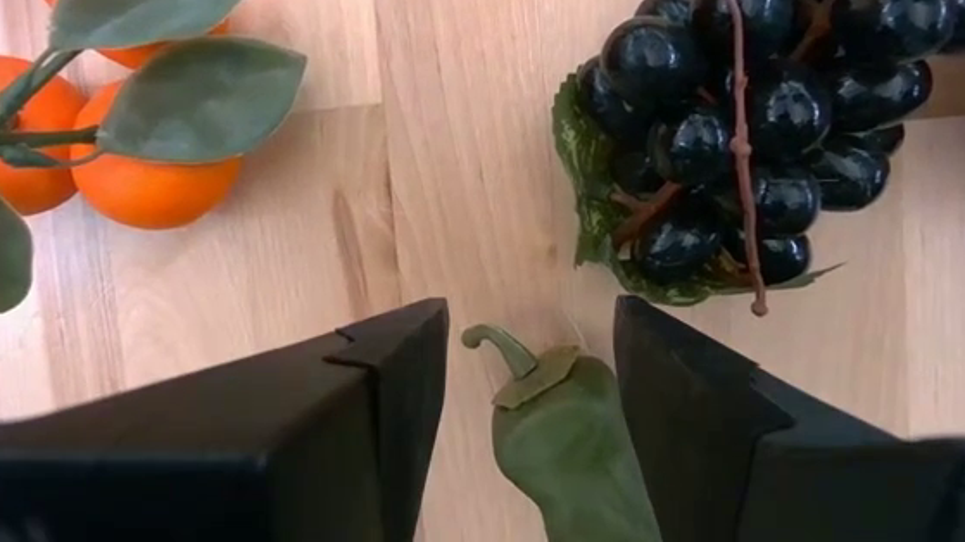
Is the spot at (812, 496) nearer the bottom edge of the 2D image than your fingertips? yes
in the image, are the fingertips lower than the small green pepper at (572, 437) no
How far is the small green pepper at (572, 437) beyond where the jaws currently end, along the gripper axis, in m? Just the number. 0.013
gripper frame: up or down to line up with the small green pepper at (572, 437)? down
